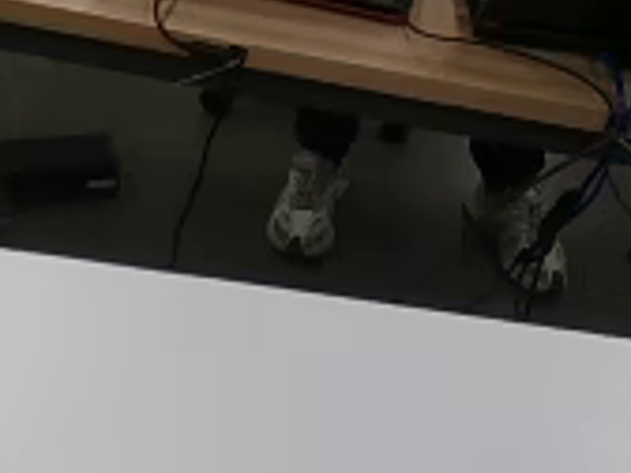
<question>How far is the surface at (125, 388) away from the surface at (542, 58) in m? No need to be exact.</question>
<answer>0.7 m</answer>
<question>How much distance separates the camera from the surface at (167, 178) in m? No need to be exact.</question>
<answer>2.2 m</answer>
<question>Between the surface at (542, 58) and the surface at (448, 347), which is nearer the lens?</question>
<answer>the surface at (448, 347)</answer>
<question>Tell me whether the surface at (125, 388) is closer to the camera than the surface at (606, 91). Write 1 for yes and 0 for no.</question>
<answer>1</answer>
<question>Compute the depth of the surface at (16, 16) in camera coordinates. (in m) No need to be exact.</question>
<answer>1.2 m</answer>
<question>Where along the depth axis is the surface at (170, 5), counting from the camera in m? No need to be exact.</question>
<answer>1.2 m</answer>
